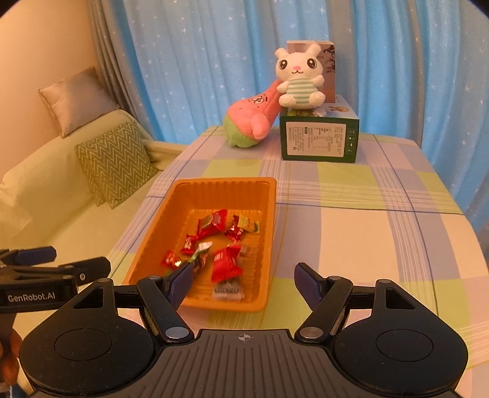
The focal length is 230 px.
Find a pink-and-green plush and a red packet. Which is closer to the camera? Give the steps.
Pink-and-green plush: at (248, 119), depth ≈ 61.0 cm
Red packet: at (226, 268), depth ≈ 32.3 cm
Compare the depths: 32.3 < 61.0
Answer: red packet
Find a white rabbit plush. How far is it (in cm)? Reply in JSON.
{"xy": [299, 71], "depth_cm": 47.4}
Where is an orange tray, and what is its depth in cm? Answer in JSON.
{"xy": [189, 200], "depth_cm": 48.5}
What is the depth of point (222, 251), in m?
0.346
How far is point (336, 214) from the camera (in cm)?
43.6
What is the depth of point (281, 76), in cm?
51.2
